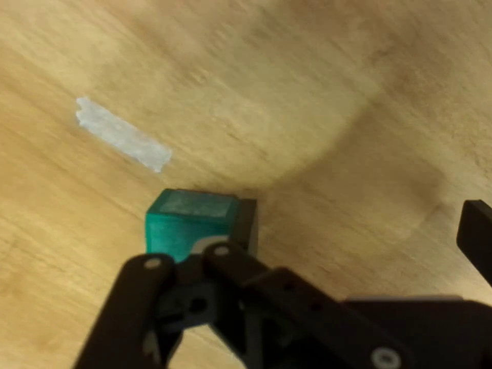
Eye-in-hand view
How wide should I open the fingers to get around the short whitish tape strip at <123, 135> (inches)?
0.5 in
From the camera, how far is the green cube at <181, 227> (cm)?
14.3 cm
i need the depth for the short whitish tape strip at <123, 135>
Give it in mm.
156 mm
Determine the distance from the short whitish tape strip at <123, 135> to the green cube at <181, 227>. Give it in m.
0.048 m
